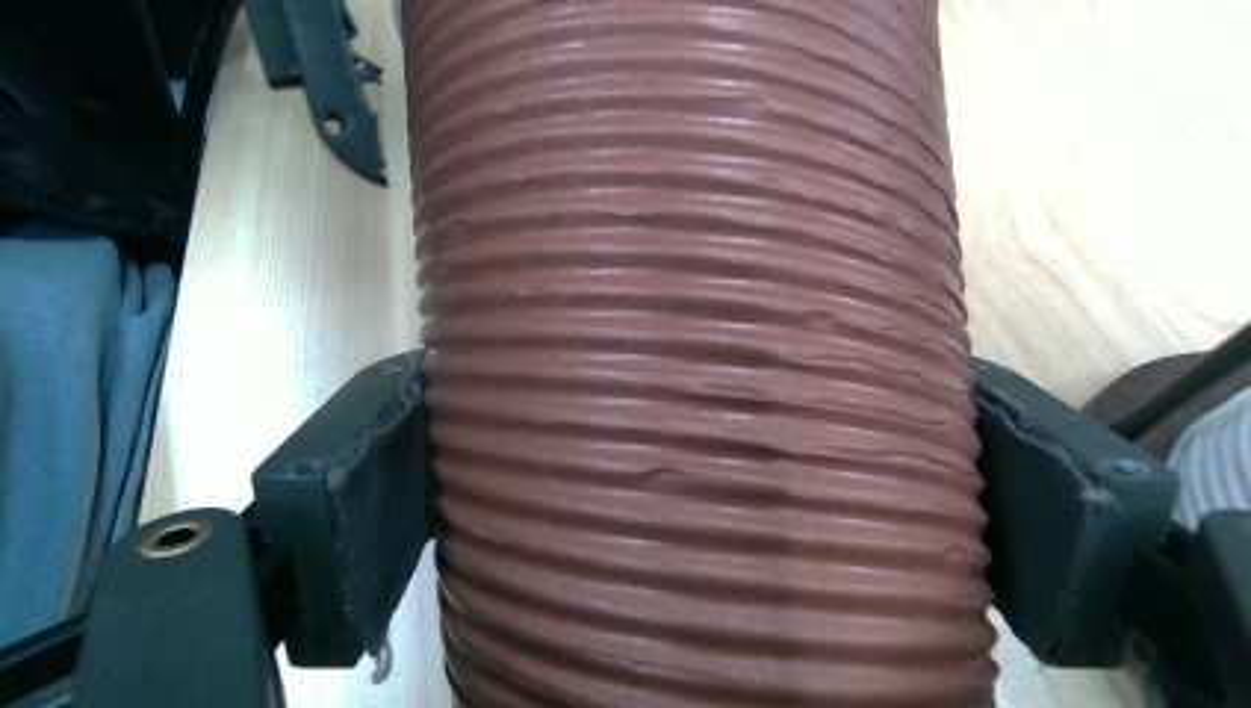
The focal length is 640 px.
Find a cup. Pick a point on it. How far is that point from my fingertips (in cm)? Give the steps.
Where the fingertips would meet: pixel (674, 391), depth ≈ 11.2 cm
Cup: pixel (694, 355), depth ≈ 5.9 cm
Forward = object depth - fingertip depth = 5.9 - 11.2 = -5.3 cm
Right of the fingertips ≈ -0.2 cm
Down from the fingertips ≈ -0.6 cm
Straight-line distance = sqrt(forward^2 + right^2 + down^2) = sqrt((-5.3)^2 + (-0.2)^2 + (-0.6)^2) = 5.3 cm
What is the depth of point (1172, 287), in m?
0.216
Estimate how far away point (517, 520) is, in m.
0.063
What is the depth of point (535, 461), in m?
0.062
